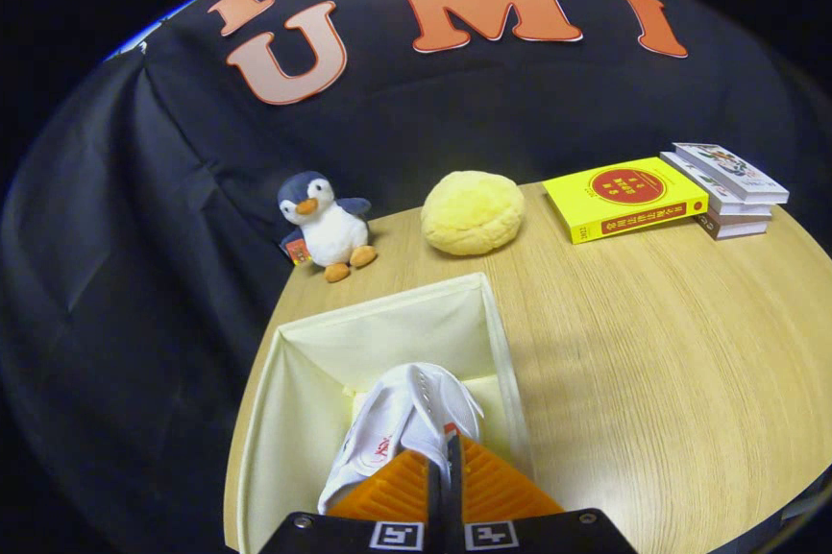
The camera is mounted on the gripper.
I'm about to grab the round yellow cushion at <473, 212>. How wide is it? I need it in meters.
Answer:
Looks like 0.152m.
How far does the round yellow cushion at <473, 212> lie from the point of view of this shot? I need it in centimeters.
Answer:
Maybe 41.9cm.
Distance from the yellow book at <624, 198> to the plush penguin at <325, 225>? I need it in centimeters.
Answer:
About 50.3cm apart.
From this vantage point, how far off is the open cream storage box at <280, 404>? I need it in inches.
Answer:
It's roughly 8.8in from the lens.
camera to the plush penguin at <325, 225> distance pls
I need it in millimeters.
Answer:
505mm.
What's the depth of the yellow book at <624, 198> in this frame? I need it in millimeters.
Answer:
About 414mm.
